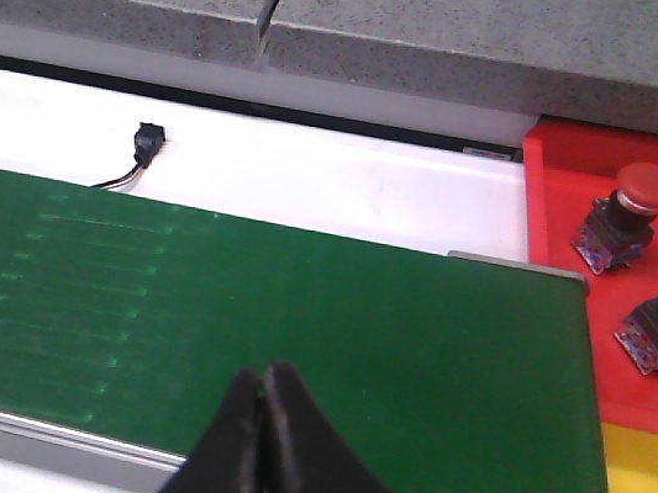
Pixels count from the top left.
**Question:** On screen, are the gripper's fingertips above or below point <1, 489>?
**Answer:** above

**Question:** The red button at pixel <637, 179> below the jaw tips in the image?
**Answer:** no

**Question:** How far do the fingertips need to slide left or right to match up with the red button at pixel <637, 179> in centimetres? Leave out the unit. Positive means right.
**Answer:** 23.1

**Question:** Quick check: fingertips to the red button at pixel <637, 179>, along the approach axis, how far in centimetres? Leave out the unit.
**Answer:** 27.7

